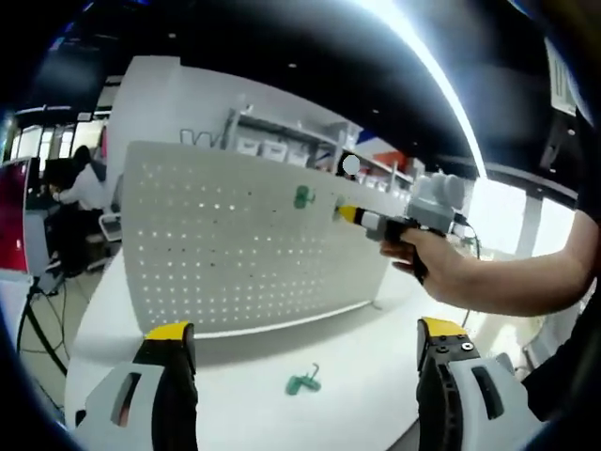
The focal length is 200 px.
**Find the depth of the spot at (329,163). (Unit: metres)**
The camera is 3.103 metres from the spot at (329,163).

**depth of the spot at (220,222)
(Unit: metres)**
The depth is 0.309 metres.

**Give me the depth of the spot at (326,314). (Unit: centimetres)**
The depth is 53.4 centimetres.

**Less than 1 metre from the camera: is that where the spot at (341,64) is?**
No.

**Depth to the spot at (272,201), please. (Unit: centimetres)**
Around 35.0 centimetres.

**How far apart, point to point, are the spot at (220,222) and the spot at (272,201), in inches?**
I'd say 3.9 inches.

